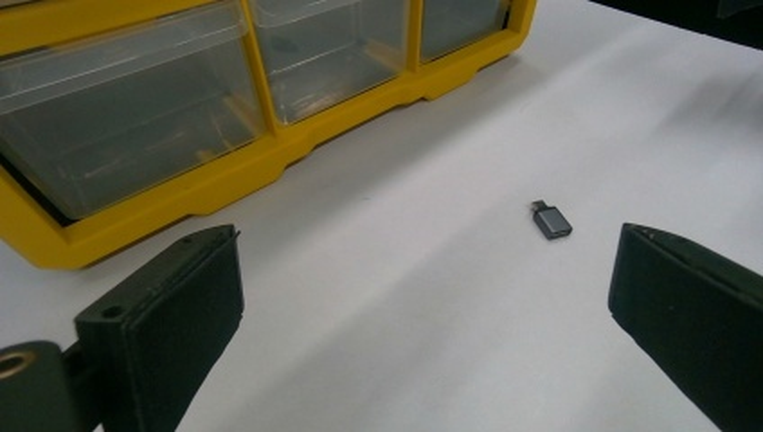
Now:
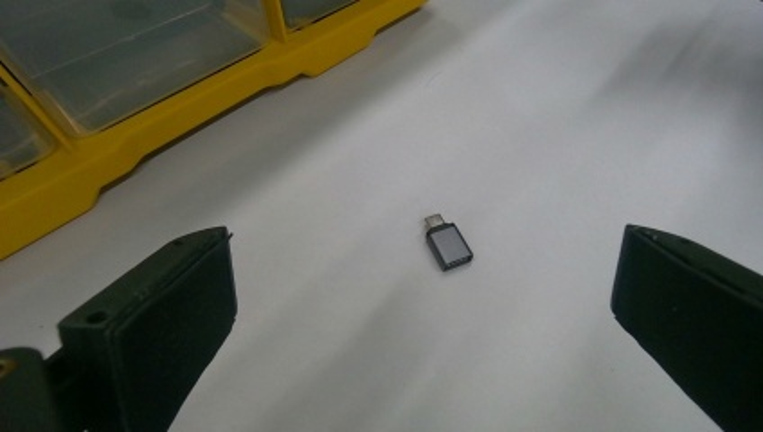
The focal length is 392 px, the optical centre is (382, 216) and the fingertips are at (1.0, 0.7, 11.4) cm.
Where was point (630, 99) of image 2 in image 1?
[689, 131]
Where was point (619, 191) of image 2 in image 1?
[684, 196]
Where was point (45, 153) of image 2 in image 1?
[258, 136]
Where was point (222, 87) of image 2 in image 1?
[371, 101]
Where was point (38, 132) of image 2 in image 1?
[254, 121]
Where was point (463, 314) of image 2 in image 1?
[566, 268]
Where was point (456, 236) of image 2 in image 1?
[558, 215]
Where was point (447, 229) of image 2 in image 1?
[550, 210]
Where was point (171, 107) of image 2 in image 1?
[339, 111]
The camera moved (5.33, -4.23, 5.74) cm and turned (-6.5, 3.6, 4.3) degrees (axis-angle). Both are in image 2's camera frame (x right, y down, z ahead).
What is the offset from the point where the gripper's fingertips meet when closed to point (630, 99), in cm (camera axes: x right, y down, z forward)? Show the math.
Match in image 1: (689, 131)
Lens distortion: small
Corrected for the turn = (689, 131) rotated by (6.5, -3.6, -4.3) degrees = (652, 66)
Disparity in y = 66 − 99 = -33 px
Pixels from centre = 66 − 216 = -150 px
Depth = (focal length × move down − pixels from centre × move ahead) / disparity = (392 × (-4.23) − (-150) × 5.74) / (-33) = (-1658.16 − (-861)) / (-33) = -797.16 / (-33) = 24.2 cm
Right of the camera ≈ 15.5 cm
Down from the camera ≈ -7.3 cm
Offset = (right, down, depth) − fingertips = (15.5, -7.3, 24.2) − (1.0, 0.7, 11.4) = (14.5, -8.0, 12.8) cm
If I closed now, would that point be between the fingertips? no
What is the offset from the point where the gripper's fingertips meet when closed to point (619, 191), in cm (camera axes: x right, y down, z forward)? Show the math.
Match in image 1: (684, 196)
Lens distortion: small
Corrected for the turn = (684, 196) rotated by (6.5, -3.6, -4.3) degrees = (647, 132)
Disparity in y = 132 − 191 = -59 px
Pixels from centre = 132 − 216 = -84 px
Depth = (focal length × move down − pixels from centre × move ahead) / disparity = (392 × (-4.23) − (-84) × 5.74) / (-59) = (-1658.16 − (-482.16)) / (-59) = -1176 / (-59) = 19.9 cm
Right of the camera = (x − centre x) × depth / focal length = (619 − 382) × 19.9 / 392 = 12.0 cm
Down from the camera = (y − centre y) × depth / focal length = (191 − 216) × 19.9 / 392 = -1.3 cm
Offset = (right, down, depth) − fingertips = (12.0, -1.3, 19.9) − (1.0, 0.7, 11.4) = (11.0, -2.0, 8.5) cm
If I closed now, would that point be between the fingertips? no
